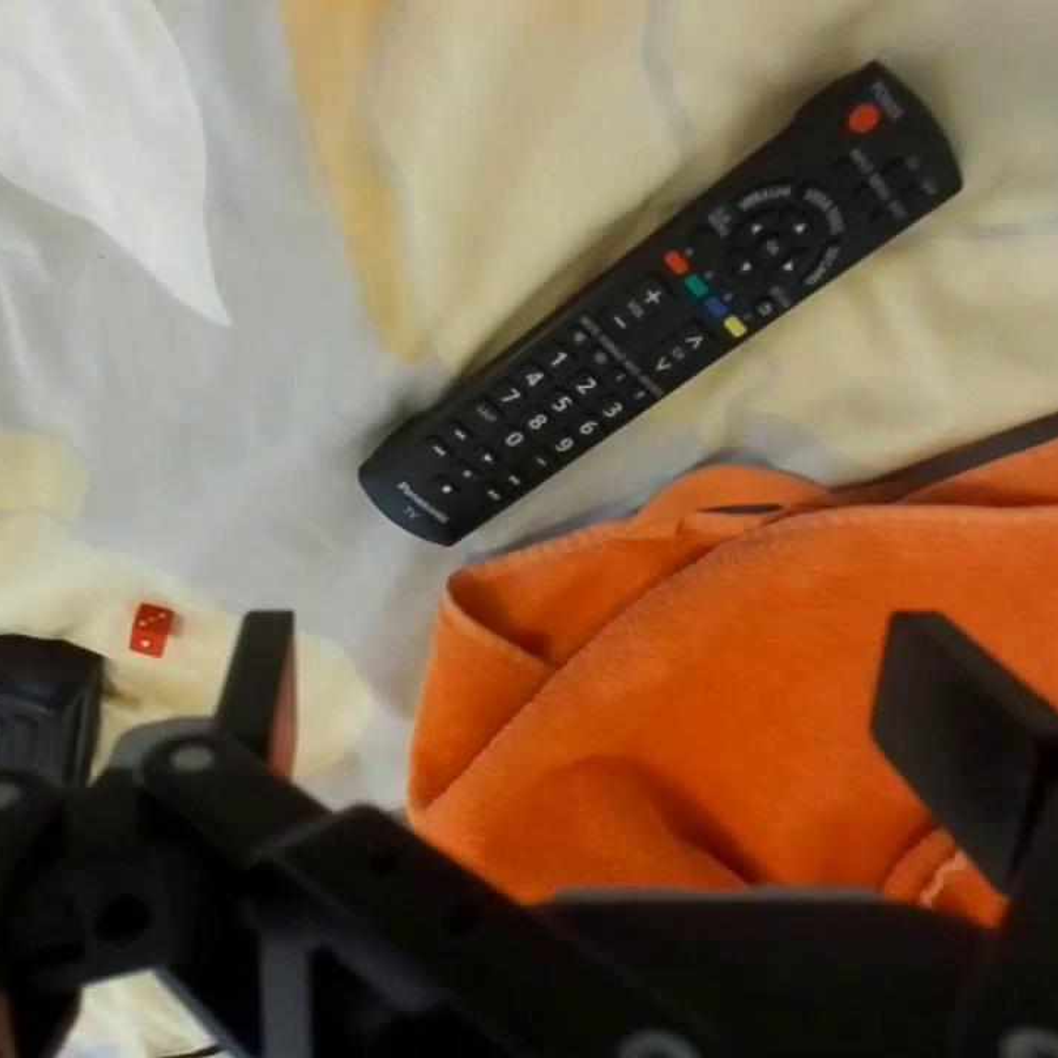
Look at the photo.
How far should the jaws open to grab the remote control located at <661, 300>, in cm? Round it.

~4 centimeters.

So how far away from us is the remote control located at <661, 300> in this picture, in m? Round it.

~0.34 meters.

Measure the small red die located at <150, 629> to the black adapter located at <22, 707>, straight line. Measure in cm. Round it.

~7 centimeters.

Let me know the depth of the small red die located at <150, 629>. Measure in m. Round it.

~0.46 meters.

